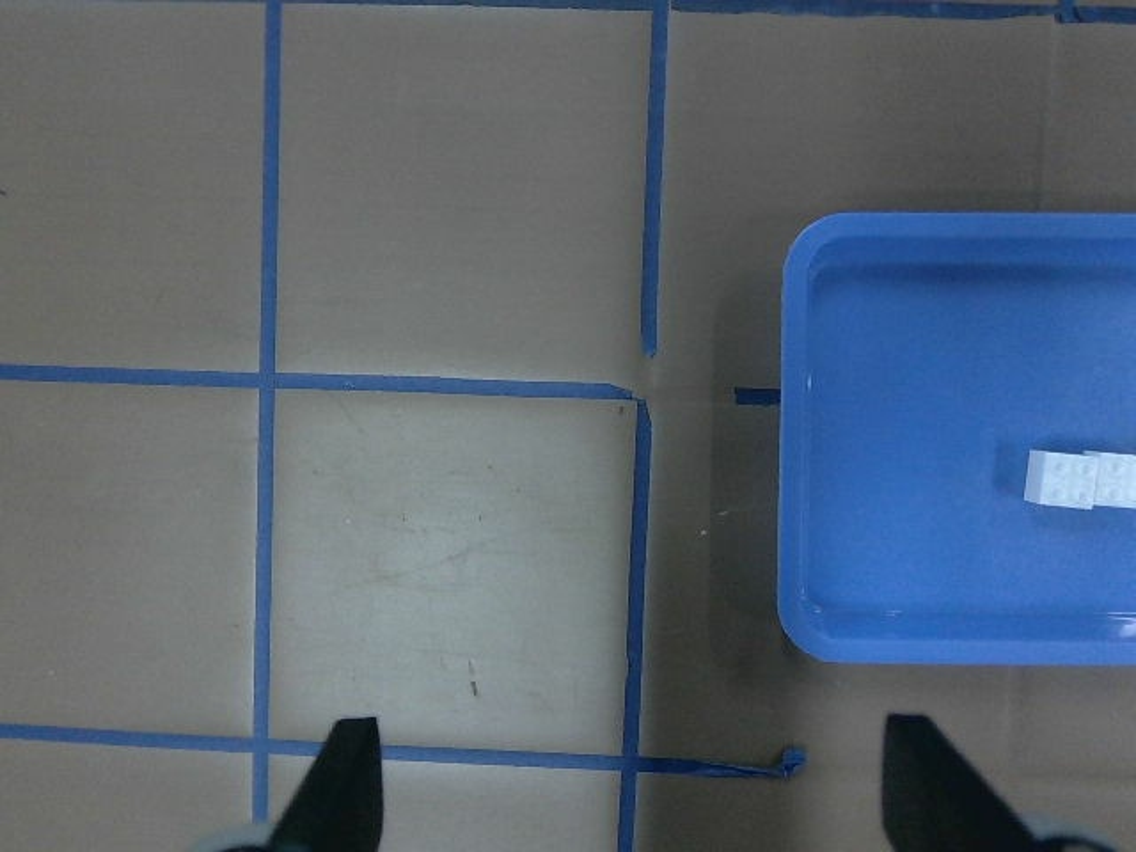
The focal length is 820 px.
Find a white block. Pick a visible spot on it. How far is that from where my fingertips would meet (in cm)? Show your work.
Where the fingertips would meet: at (636, 724), depth: about 16.0 cm
White block: at (1058, 478), depth: about 49.4 cm
Ahead = object depth - fingertip depth = 49.4 - 16.0 = 33.4 cm
Right of the fingertips: about 28.0 cm
Down from the fingertips: about -2.8 cm
Total distance = sqrt(ahead^2 + right^2 + down^2) = sqrt(33.4^2 + 28.0^2 + (-2.8)^2) = 43.7 cm
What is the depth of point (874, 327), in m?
0.512
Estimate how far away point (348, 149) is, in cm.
51.8
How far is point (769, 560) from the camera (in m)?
0.523
